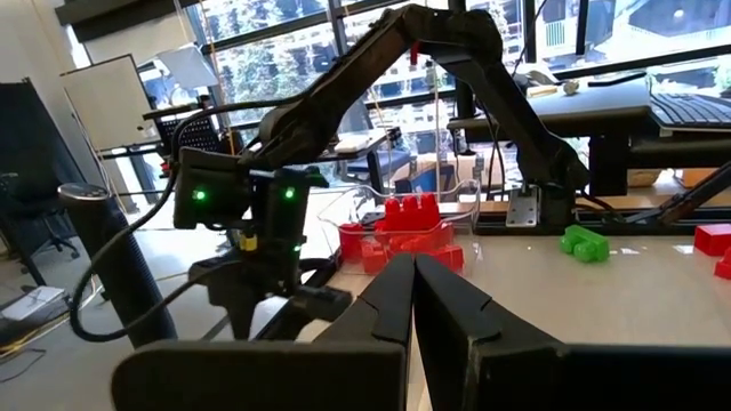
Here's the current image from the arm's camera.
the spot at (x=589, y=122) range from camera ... 81 centimeters
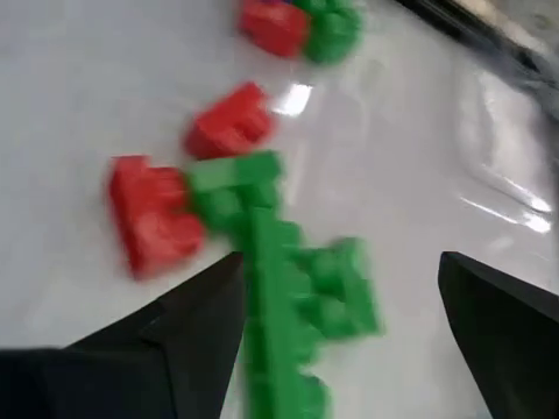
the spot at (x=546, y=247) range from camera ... 39 centimeters
